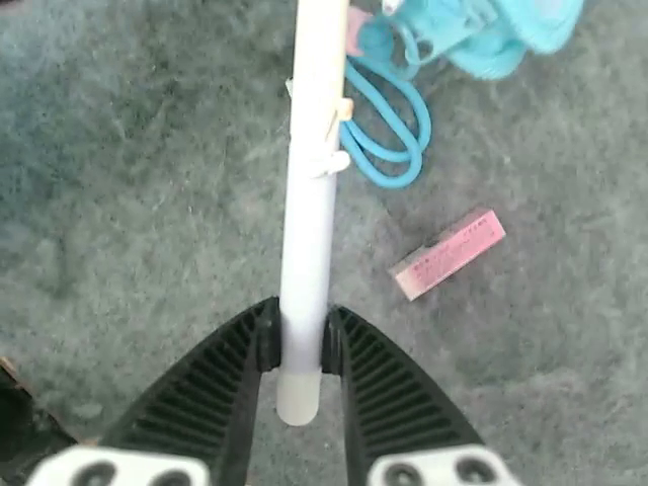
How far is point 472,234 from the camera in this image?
0.227m

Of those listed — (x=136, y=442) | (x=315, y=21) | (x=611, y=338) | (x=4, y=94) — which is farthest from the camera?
(x=611, y=338)

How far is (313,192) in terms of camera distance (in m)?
0.117

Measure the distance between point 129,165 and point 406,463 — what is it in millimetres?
194

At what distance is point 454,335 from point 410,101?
4.87 inches

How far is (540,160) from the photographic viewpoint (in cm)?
23.5

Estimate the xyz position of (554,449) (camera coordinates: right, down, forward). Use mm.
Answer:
(126, 117, 261)

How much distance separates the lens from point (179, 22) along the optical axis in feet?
0.693

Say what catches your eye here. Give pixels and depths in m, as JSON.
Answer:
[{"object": "white pen", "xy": [313, 152], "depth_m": 0.113}, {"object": "pink eraser", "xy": [448, 254], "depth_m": 0.227}]

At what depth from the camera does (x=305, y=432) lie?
0.246 meters

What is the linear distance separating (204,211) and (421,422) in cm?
16.7

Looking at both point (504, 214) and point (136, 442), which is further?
point (504, 214)

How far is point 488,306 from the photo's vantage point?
24.4 centimetres

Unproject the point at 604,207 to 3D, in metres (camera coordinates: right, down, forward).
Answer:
(0.143, -0.019, 0.241)

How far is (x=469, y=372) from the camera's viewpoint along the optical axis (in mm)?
249

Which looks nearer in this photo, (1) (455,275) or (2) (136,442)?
(2) (136,442)

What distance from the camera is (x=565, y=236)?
9.54 inches

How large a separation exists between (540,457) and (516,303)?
0.093m
